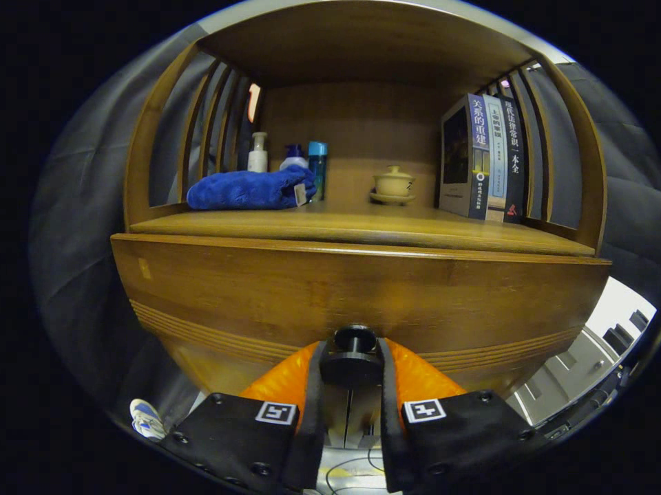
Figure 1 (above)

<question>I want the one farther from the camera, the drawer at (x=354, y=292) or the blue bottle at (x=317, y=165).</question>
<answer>The blue bottle.</answer>
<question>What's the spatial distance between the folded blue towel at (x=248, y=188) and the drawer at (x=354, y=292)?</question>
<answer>22.0 cm.</answer>
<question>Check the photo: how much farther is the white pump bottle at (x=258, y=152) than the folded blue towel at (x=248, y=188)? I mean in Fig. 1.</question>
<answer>17.0 cm.</answer>
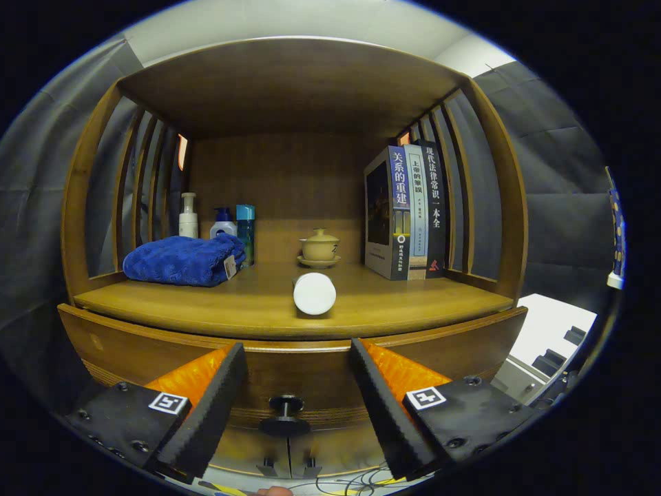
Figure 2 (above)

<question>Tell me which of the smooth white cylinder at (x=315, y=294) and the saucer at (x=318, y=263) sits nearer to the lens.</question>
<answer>The smooth white cylinder.</answer>
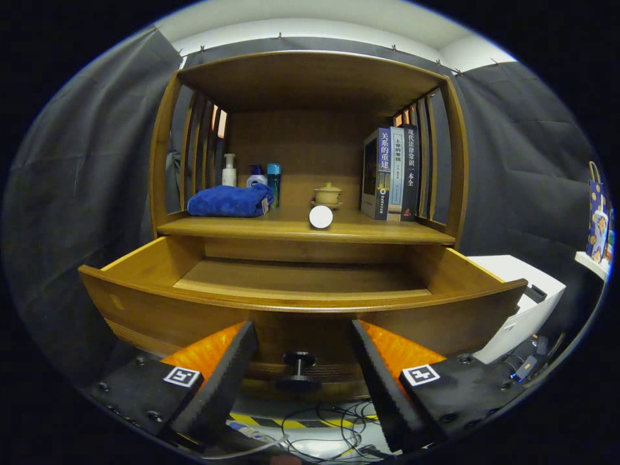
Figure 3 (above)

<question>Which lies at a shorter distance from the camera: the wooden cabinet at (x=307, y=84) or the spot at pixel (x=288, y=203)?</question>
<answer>The wooden cabinet at (x=307, y=84).</answer>
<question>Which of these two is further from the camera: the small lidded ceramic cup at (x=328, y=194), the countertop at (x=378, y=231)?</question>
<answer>The small lidded ceramic cup.</answer>
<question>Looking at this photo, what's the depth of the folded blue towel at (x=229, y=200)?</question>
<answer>41.7 cm.</answer>
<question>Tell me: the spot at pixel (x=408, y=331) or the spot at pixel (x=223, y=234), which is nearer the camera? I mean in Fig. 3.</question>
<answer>The spot at pixel (x=408, y=331).</answer>
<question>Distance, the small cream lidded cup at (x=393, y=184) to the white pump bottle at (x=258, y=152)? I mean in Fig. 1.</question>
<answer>30.7 cm.</answer>
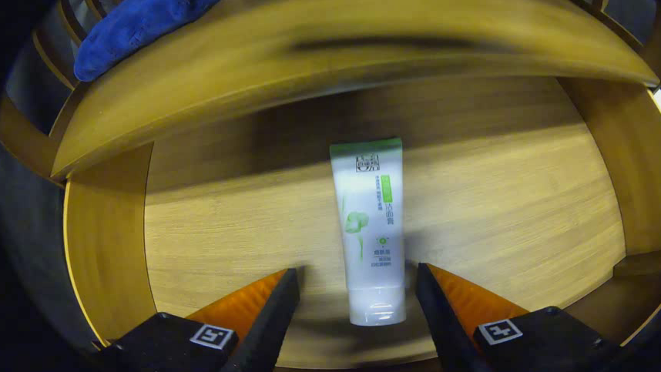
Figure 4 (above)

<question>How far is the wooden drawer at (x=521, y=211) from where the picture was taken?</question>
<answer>14.8 cm.</answer>
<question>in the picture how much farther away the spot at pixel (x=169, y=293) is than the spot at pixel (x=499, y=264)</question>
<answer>2.7 cm.</answer>
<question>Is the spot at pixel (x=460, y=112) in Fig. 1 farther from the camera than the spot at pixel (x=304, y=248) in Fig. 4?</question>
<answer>Yes.</answer>
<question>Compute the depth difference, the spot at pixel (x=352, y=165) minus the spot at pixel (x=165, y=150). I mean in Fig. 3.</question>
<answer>35.0 cm.</answer>
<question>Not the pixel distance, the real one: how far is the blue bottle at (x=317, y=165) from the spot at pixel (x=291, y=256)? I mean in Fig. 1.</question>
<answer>36.7 cm.</answer>
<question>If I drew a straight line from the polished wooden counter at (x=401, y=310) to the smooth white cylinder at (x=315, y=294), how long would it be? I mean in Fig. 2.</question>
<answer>9.4 cm.</answer>
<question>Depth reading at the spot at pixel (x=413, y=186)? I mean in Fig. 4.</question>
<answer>17.0 cm.</answer>
